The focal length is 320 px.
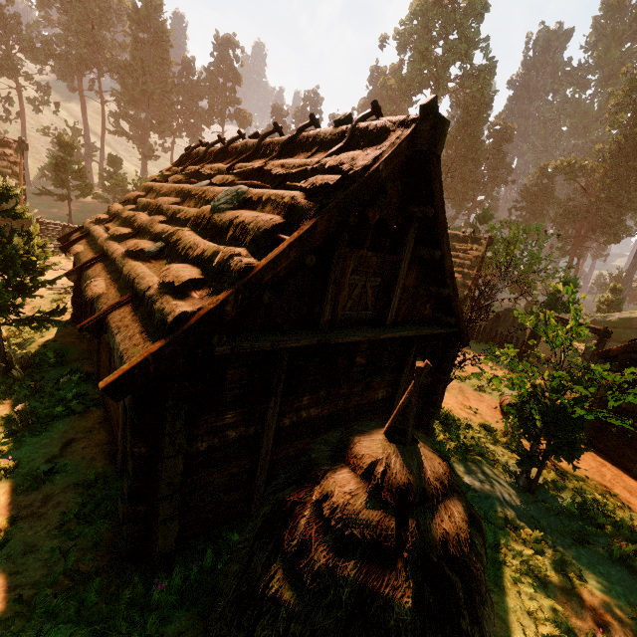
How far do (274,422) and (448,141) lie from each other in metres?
61.5

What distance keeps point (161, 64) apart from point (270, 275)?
66570 millimetres

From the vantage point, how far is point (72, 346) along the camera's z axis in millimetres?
11438

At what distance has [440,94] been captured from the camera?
49.5m

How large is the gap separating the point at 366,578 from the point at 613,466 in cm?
1291

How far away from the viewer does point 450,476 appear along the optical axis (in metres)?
3.34

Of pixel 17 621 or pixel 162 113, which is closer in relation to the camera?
pixel 17 621

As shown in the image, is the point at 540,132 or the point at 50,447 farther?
the point at 540,132

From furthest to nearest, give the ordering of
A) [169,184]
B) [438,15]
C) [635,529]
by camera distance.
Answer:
[438,15], [169,184], [635,529]

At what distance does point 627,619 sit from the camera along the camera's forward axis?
19.2 ft

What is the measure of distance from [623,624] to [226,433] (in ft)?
26.1

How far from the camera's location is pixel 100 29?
4944 cm

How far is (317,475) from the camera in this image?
3418 mm

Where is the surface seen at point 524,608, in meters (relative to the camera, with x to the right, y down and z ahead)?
(3.60, 5.08, 5.57)

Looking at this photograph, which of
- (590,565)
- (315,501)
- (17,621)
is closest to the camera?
(315,501)

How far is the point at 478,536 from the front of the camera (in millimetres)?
3291

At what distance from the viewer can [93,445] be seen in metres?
7.24

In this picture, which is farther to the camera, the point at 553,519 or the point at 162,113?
the point at 162,113

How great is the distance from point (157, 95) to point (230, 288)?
6636 centimetres

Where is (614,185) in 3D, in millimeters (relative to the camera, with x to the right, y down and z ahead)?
(40325, -18096, 43375)

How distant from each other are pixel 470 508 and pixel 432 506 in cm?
95

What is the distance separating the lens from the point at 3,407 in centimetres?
859

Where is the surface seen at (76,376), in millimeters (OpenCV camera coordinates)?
(-7217, 1734, 9484)
